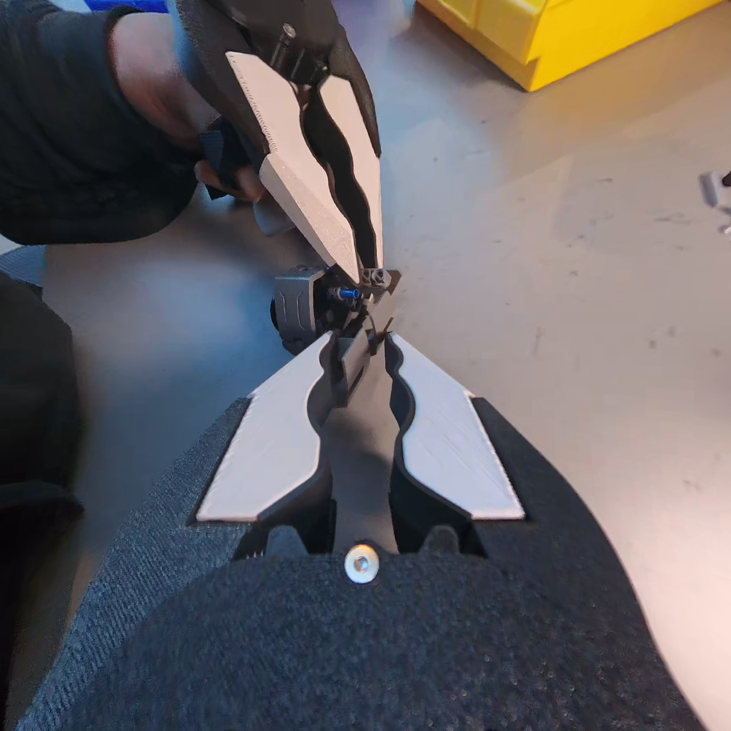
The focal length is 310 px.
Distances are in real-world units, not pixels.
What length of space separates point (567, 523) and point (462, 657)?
0.035 metres

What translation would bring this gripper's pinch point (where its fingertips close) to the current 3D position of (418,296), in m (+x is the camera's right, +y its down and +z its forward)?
(0.033, -0.028, 0.037)

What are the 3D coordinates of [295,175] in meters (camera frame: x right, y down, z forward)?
(-0.030, -0.081, 0.130)

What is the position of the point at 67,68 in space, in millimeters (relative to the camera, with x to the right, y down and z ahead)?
(-168, -168, 173)

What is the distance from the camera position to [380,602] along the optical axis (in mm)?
47

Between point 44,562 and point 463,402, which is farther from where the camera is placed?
point 44,562

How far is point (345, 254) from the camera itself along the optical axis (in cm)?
14.5

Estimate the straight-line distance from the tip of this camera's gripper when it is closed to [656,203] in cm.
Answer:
19.9

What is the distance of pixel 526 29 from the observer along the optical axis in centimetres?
19.5

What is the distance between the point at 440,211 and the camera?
0.209 meters

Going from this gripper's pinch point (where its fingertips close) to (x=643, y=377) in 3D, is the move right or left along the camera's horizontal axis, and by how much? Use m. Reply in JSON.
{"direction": "right", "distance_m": 0.140}

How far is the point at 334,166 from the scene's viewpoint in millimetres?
161

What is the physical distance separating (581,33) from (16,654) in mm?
493

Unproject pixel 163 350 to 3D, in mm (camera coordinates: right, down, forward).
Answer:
(-134, -10, 203)

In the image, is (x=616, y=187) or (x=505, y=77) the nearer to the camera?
(x=616, y=187)

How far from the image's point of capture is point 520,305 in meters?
0.177

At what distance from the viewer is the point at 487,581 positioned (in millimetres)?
49

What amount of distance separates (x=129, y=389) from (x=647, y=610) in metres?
0.287

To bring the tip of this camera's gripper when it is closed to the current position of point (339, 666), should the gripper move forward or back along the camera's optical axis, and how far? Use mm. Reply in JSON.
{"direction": "back", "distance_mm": 112}

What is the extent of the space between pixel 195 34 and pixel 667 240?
0.825 ft

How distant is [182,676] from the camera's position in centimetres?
4.0

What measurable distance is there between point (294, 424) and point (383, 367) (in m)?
0.098

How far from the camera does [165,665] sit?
41 millimetres

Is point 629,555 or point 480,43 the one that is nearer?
point 629,555

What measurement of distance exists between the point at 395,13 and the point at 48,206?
36.0 cm

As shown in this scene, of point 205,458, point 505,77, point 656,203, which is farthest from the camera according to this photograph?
point 505,77

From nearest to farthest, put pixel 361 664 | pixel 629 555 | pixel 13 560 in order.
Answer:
1. pixel 361 664
2. pixel 629 555
3. pixel 13 560
